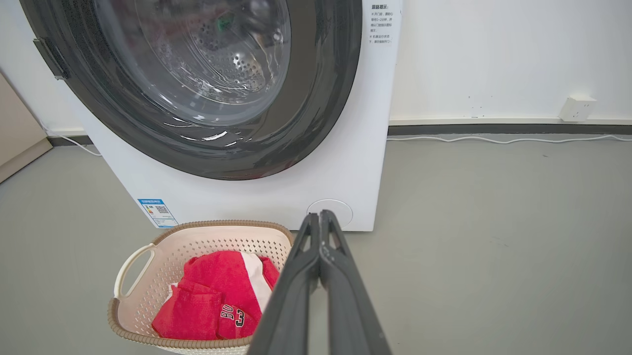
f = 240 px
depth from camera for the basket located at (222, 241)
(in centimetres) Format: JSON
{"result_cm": 52.9}
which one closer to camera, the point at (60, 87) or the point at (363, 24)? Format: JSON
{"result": "point at (363, 24)"}
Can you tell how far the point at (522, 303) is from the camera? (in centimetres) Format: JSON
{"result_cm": 45.0}
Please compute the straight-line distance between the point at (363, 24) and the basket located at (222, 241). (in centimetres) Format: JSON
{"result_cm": 48.6}
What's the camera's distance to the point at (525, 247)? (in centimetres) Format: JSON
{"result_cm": 54.0}
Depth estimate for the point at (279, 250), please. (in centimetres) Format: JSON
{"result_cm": 49.7}
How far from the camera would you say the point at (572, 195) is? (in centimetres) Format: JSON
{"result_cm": 63.2}
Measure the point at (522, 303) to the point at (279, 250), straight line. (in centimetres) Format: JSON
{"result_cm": 48.4}
